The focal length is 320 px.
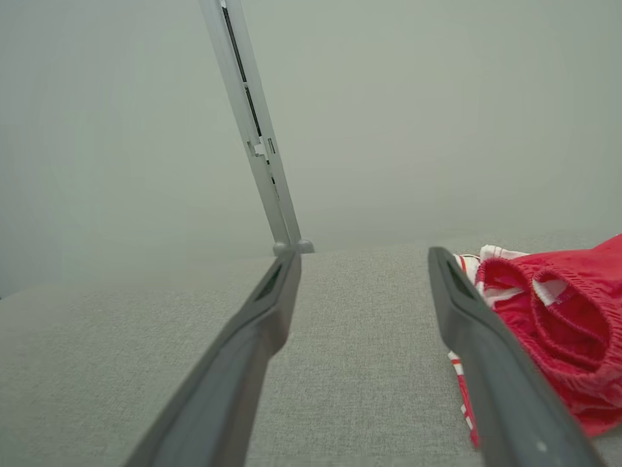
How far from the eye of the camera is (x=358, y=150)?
707 mm

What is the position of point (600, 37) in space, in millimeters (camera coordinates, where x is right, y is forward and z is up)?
(546, 518, 374)

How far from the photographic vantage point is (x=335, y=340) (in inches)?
11.79

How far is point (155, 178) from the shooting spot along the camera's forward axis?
0.84m

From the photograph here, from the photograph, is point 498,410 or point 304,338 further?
point 304,338

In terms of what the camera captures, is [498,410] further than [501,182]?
No

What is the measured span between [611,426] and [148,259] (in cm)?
101.0

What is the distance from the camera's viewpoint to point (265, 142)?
2.453 ft

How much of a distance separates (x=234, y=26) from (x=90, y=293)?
555 millimetres

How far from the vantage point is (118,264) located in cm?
97.7

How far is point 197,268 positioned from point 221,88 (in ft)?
1.37

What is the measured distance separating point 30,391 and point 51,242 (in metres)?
0.80

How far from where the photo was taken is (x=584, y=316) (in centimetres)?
18.6

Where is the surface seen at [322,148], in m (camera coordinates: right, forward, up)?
(0.028, 0.724, 0.192)

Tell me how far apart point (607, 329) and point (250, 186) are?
0.73 meters

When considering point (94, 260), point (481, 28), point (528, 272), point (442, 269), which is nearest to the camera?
point (442, 269)

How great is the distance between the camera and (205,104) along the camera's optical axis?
2.423 feet

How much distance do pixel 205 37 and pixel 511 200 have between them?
752 mm

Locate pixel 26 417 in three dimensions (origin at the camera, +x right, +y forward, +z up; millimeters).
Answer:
(-262, 312, -169)

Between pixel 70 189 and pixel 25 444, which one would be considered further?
pixel 70 189

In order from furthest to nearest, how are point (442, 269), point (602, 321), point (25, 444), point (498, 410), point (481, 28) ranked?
point (481, 28) > point (25, 444) > point (602, 321) > point (442, 269) > point (498, 410)

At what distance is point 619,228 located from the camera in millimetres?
653

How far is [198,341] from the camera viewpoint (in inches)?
13.65
